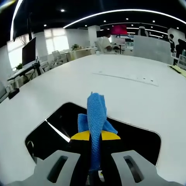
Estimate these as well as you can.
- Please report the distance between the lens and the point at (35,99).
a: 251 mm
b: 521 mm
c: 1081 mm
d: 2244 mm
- a
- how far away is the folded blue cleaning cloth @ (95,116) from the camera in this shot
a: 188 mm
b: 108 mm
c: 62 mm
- b
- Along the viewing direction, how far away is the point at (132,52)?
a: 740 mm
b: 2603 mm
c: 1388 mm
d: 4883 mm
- a
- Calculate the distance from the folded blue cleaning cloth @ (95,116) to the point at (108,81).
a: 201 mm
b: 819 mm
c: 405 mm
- a
